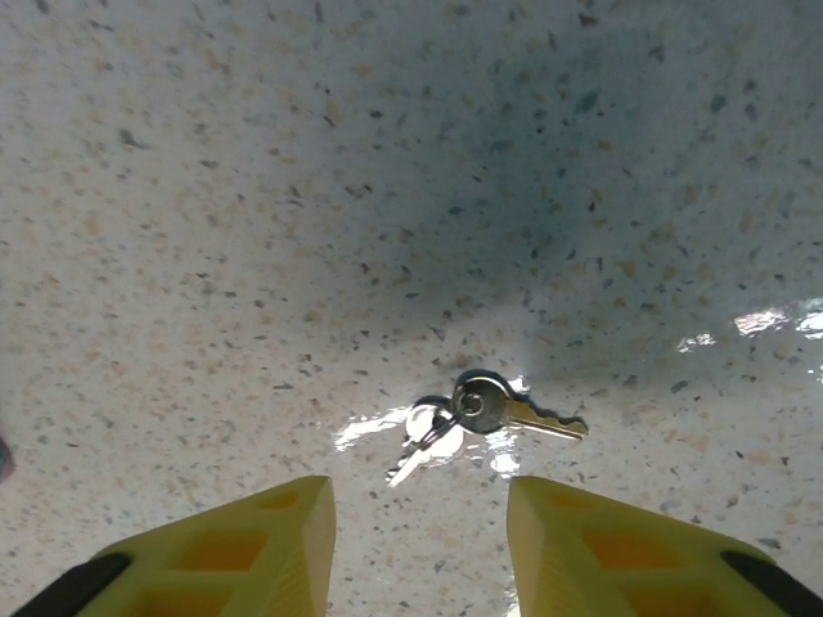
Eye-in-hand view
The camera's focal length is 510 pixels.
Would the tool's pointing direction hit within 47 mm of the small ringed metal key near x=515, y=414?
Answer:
yep
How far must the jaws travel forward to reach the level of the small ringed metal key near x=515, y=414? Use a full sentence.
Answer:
The fingertips would draw level with the small ringed metal key near x=515, y=414 after a forward move of 24 mm.
